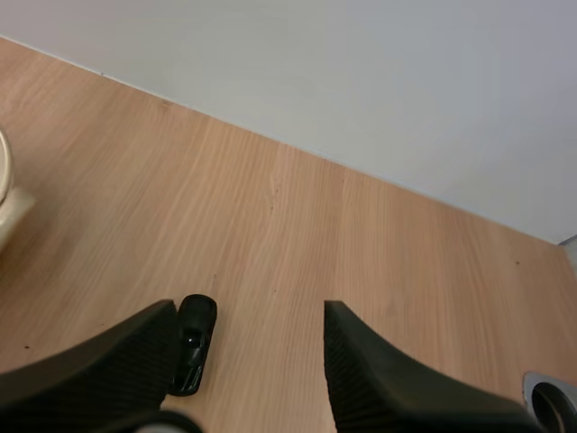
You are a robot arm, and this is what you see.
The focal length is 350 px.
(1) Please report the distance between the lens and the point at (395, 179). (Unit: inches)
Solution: Close to 16.7 inches.
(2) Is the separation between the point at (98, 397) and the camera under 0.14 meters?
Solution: Yes.
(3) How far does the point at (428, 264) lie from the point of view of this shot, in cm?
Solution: It's about 37.2 centimeters away.
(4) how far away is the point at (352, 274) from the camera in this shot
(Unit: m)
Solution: Around 0.334 meters.
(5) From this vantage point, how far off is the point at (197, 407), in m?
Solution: It's roughly 0.233 meters from the lens.
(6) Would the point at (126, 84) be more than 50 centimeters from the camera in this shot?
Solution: No.
